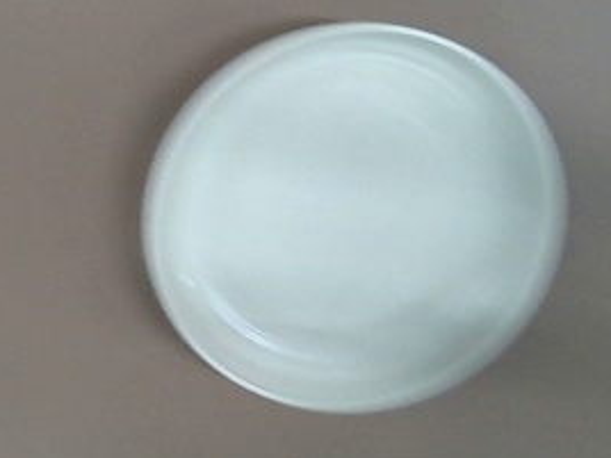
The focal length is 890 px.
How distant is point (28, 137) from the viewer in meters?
0.42

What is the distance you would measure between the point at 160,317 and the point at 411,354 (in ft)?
0.43

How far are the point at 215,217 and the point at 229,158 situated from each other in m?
0.03

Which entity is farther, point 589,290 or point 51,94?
point 589,290

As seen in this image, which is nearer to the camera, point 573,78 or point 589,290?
point 573,78

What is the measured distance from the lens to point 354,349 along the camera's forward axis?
0.47 meters

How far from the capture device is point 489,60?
1.431ft

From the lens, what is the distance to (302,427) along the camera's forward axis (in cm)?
49.1

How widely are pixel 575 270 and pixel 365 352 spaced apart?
116 millimetres

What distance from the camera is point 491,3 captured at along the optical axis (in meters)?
0.43

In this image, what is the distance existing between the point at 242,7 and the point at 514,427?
0.27 meters

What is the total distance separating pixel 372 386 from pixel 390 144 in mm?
127

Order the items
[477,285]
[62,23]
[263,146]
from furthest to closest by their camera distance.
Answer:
[477,285] > [263,146] > [62,23]

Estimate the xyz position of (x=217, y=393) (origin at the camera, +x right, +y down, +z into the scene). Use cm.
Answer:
(-4.8, 8.8, 47.8)

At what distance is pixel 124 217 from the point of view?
1.435 feet

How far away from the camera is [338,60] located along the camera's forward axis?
417mm

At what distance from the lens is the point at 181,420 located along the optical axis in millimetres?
480

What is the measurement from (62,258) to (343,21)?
182 millimetres

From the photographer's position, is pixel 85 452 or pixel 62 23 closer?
pixel 62 23

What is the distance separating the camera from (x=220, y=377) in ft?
1.56

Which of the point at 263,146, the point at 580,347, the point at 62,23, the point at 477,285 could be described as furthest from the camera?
the point at 580,347

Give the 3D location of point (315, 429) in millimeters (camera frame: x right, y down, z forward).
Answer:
(4, 110, 493)

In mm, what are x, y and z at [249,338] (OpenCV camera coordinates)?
(-30, 57, 462)
